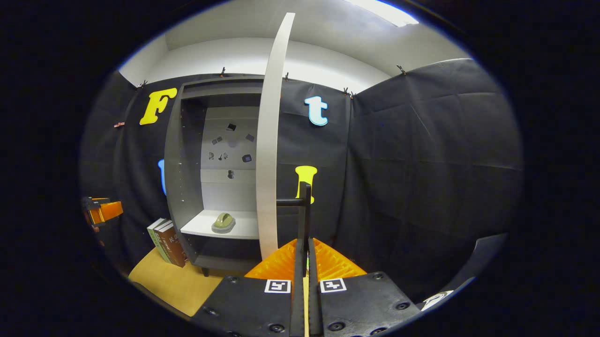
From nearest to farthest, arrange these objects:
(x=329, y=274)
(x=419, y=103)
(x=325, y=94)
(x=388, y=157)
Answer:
(x=329, y=274) < (x=419, y=103) < (x=388, y=157) < (x=325, y=94)

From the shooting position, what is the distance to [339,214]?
3.887 feet

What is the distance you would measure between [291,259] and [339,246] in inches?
49.85

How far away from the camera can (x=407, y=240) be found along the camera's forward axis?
1.858 feet

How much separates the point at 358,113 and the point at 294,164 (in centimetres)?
69.4

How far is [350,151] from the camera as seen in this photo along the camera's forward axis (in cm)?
114.5

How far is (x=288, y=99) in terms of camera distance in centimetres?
95.0

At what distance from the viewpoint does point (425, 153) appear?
529mm

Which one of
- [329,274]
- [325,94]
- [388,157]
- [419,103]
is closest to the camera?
[329,274]

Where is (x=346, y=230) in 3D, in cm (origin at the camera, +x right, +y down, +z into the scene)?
(36.5, 53.8, 109.3)

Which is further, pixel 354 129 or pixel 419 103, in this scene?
pixel 354 129

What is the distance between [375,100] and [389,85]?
0.18 metres

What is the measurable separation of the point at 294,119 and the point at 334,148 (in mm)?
397

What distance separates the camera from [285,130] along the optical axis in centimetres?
95.5

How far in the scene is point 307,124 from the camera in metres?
1.02

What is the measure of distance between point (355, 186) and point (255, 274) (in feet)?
3.65

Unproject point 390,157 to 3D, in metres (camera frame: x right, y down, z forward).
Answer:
(0.520, -0.097, 0.761)

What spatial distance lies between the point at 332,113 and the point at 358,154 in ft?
1.38

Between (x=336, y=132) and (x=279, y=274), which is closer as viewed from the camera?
(x=279, y=274)

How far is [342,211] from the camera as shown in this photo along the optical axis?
1158 millimetres

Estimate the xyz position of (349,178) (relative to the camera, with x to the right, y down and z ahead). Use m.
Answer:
(0.384, 0.057, 1.135)

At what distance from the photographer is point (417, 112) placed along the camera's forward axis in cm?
54.4

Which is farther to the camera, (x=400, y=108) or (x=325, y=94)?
(x=325, y=94)
